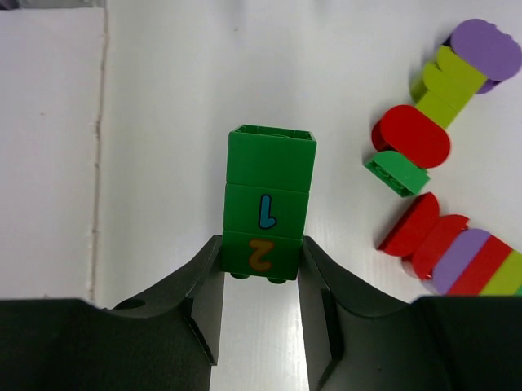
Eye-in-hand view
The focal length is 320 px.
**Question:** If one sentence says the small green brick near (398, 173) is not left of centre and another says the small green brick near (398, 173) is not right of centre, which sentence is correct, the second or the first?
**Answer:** The first

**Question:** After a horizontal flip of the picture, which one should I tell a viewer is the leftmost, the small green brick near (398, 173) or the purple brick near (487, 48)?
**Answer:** The purple brick

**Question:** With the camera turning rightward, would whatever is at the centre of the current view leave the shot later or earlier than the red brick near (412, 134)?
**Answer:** Earlier

